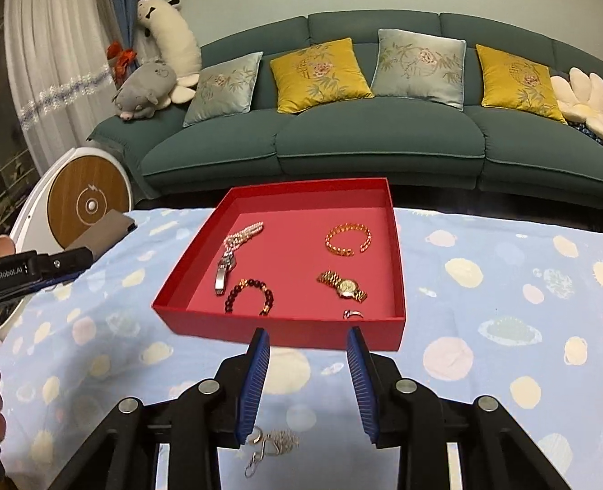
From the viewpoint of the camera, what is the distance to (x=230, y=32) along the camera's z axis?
53.29 inches

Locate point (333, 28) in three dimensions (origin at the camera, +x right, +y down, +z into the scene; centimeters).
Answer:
(15.8, -115.3, 113.6)

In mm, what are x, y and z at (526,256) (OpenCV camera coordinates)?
(288, 10, 270)

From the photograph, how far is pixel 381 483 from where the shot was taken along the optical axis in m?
0.14

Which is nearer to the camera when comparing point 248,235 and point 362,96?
point 248,235

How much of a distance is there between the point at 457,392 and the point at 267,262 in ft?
0.85

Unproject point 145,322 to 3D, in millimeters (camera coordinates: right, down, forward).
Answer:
(-196, 93, 299)

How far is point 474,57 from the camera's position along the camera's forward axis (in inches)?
35.90

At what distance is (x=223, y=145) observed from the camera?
98.8 cm

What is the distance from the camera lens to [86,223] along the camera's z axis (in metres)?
0.92

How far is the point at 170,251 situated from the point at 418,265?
1.187 feet

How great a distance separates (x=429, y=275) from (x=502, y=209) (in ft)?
3.26

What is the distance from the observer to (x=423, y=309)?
252 mm

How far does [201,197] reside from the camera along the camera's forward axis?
4.758ft

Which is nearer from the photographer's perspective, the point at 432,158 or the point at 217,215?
the point at 217,215

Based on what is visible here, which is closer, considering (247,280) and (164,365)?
(164,365)

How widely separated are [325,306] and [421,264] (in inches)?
4.81

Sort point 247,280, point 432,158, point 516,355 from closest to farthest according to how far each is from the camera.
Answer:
point 516,355 < point 247,280 < point 432,158

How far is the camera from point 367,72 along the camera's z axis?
3.600ft

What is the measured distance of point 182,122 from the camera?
1329 millimetres

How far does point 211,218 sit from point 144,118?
119.1 cm

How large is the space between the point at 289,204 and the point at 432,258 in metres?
0.23

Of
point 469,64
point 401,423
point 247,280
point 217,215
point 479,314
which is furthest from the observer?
point 469,64
